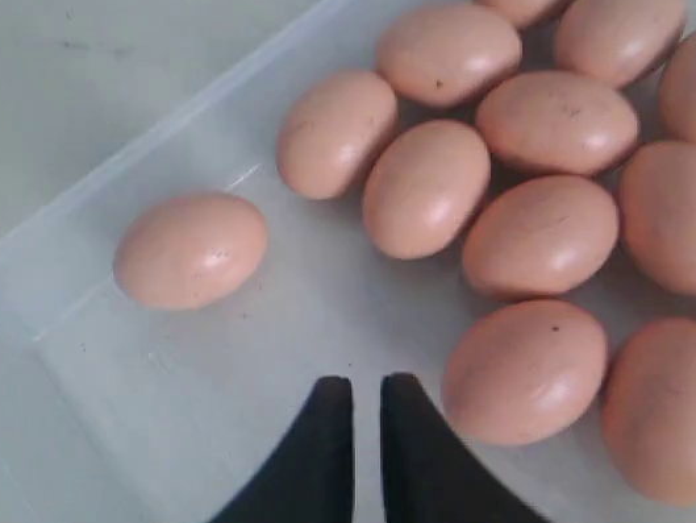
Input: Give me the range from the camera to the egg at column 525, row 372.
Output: 200 mm
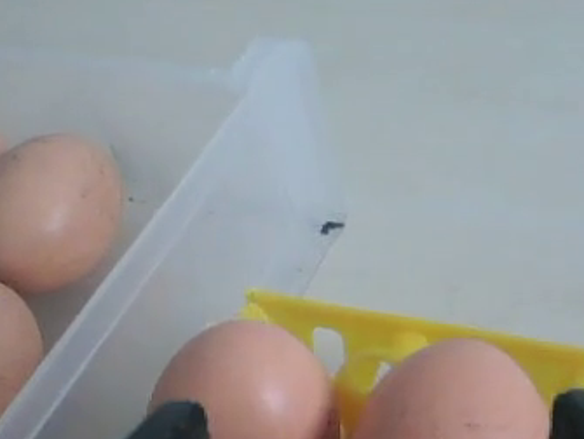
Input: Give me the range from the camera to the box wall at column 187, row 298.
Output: 233 mm
